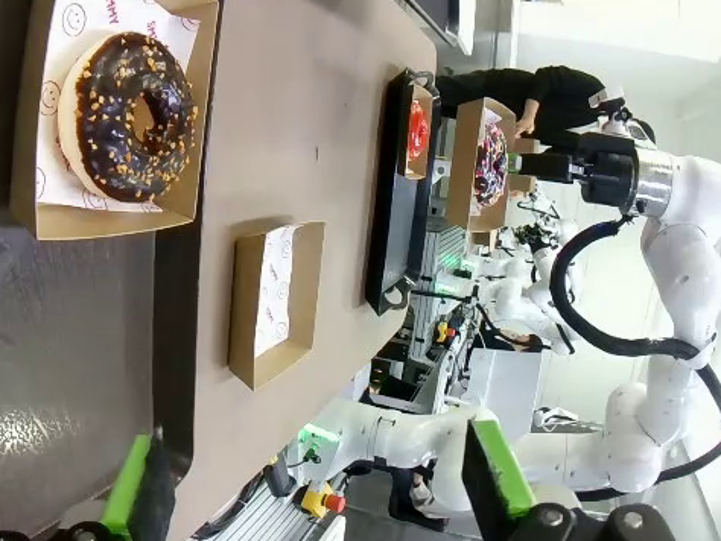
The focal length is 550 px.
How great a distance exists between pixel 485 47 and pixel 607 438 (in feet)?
13.306

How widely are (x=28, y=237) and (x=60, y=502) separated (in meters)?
0.169

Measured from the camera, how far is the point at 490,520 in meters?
0.114

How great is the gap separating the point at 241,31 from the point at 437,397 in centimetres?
260.6

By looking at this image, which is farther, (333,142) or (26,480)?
(333,142)

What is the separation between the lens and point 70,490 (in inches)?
11.75

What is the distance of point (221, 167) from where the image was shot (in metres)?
0.425

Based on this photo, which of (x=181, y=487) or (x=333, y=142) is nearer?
(x=181, y=487)

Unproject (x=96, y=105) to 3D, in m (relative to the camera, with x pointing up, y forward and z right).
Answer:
(0.079, 0.236, -0.126)

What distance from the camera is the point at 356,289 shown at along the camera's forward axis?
2.735ft

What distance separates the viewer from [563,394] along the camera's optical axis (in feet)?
14.451

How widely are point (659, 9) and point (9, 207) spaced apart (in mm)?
4993

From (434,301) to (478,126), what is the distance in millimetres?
2121

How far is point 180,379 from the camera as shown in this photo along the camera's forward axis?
14.98 inches

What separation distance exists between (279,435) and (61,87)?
0.493m

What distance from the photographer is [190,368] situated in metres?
0.380

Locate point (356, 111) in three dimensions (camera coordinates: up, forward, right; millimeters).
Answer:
(210, 709, -4)

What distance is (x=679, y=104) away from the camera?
439.8 cm

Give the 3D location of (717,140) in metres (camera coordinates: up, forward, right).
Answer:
(1.050, 3.818, 2.961)

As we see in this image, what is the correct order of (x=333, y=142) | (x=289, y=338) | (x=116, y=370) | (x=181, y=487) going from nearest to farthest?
1. (x=116, y=370)
2. (x=181, y=487)
3. (x=289, y=338)
4. (x=333, y=142)

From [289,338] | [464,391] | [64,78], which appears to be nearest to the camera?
[64,78]

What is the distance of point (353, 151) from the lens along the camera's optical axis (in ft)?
2.355

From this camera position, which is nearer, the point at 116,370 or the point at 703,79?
the point at 116,370
